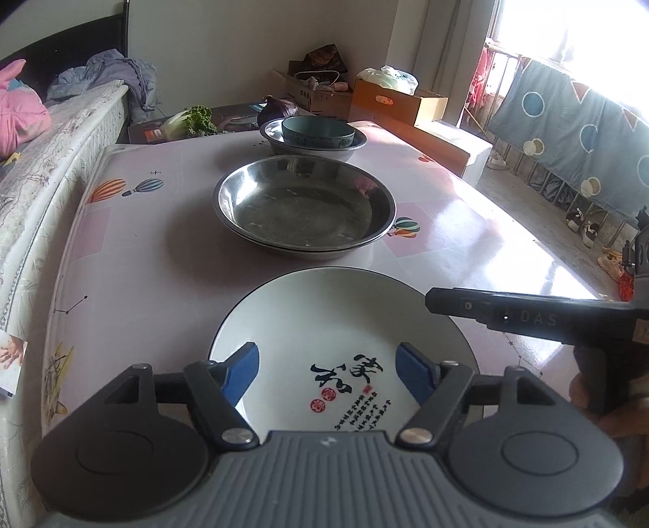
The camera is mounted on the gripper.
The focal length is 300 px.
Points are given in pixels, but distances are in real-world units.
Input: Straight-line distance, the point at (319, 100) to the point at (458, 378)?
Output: Roughly 1783mm
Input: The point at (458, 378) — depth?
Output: Roughly 84mm
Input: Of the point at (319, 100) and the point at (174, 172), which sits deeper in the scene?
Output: The point at (319, 100)
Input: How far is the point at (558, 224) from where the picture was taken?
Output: Roughly 1645mm
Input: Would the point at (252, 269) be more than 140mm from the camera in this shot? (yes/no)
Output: Yes
